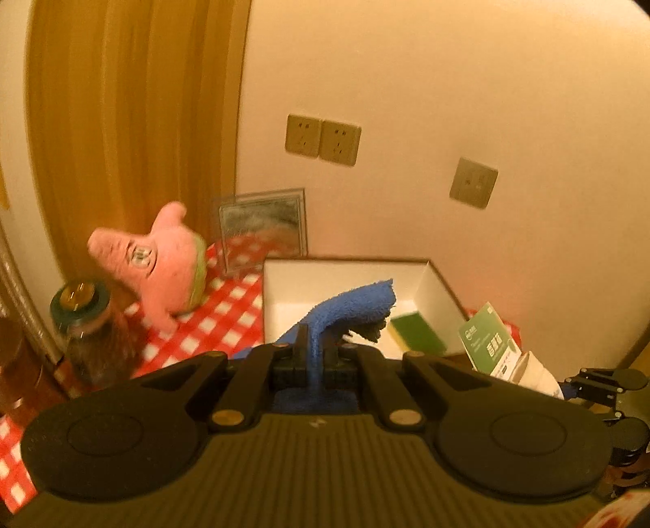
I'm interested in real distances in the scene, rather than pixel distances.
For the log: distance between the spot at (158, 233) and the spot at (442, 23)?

66.3 cm

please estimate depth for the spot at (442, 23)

40.9 cm

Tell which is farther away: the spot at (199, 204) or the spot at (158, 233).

The spot at (199, 204)

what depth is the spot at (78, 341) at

31.4 cm

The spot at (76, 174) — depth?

33.7 cm

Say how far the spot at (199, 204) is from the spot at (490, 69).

68.5 cm

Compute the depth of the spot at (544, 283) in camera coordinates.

55.5 cm

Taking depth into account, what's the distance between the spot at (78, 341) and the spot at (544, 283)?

89.4 cm

